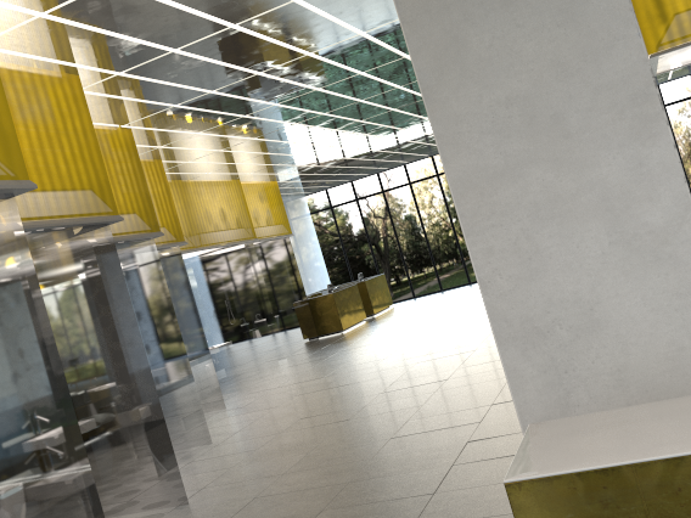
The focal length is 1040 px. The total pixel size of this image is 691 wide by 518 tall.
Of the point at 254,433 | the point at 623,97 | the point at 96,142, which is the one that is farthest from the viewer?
the point at 254,433

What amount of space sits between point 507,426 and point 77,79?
707 cm

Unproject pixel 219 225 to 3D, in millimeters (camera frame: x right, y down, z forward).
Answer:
(-3621, -1003, 30850)

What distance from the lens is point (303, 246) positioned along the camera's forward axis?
156 feet

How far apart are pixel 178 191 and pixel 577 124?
20515 millimetres

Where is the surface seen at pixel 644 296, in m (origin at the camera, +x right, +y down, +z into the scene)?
(2.20, 0.30, 8.96)

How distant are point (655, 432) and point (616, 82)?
3.30m

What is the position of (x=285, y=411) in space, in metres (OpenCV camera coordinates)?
(-1.17, 2.98, 20.72)

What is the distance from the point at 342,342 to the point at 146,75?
67.3 ft

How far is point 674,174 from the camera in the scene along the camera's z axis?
8857 mm

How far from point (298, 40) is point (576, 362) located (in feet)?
27.9

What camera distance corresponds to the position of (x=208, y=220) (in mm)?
30109

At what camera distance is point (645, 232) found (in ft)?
29.3

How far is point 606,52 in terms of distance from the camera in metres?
8.91

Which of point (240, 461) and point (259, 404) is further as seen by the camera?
point (259, 404)

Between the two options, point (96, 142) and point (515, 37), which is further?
point (96, 142)

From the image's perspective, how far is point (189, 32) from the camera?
44.0 feet

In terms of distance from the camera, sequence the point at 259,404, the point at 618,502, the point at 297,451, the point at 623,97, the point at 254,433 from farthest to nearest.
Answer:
the point at 259,404 → the point at 254,433 → the point at 297,451 → the point at 623,97 → the point at 618,502

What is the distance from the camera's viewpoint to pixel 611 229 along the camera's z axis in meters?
8.98

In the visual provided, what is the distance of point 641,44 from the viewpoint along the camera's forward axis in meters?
8.85

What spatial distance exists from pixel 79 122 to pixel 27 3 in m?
3.31

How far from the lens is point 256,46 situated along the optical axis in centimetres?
1556

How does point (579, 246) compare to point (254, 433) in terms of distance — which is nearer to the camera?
point (579, 246)
